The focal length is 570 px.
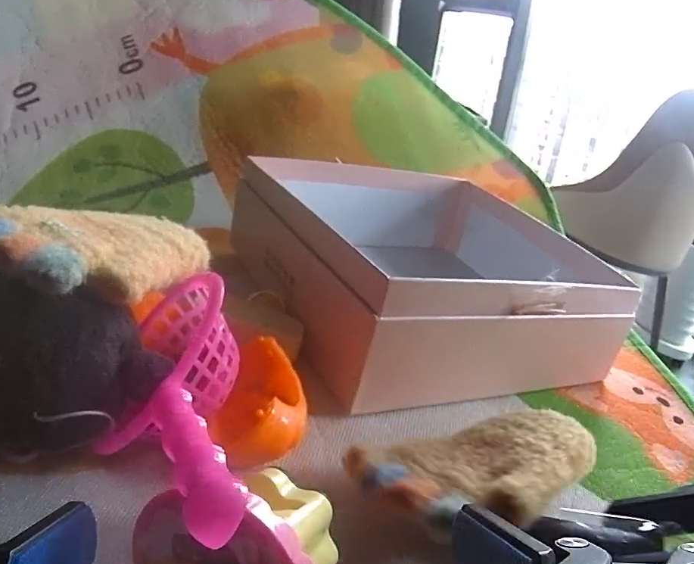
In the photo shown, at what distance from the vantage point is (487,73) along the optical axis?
2915 mm

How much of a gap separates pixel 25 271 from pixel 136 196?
0.959 feet

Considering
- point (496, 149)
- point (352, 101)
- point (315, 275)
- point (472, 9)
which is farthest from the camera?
point (472, 9)

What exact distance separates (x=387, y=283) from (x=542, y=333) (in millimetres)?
107

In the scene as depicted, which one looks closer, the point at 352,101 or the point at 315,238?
the point at 315,238

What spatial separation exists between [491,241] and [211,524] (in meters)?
0.371

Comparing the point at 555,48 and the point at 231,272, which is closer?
the point at 231,272

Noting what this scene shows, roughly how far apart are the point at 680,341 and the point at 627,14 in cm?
156.8

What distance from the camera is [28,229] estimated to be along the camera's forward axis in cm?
17.3

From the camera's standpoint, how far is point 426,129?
1.732 feet

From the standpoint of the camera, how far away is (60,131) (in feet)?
1.455

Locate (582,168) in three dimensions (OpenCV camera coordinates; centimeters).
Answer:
(115.2, -58.0, 258.1)

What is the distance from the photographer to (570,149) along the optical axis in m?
2.620

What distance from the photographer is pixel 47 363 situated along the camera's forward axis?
16.3 cm

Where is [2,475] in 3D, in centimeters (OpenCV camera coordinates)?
(-12.4, 6.7, 17.0)

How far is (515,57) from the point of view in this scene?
8.846 ft

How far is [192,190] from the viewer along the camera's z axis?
45.6cm

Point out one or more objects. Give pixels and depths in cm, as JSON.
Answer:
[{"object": "tan plush", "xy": [118, 241], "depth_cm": 19.7}, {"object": "black plush", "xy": [44, 363], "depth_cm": 16.3}, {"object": "open pink box", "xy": [431, 294], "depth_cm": 23.9}, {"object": "pink plastic basket", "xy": [196, 341], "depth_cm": 18.3}, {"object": "grey chair", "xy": [673, 172], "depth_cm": 119.3}]
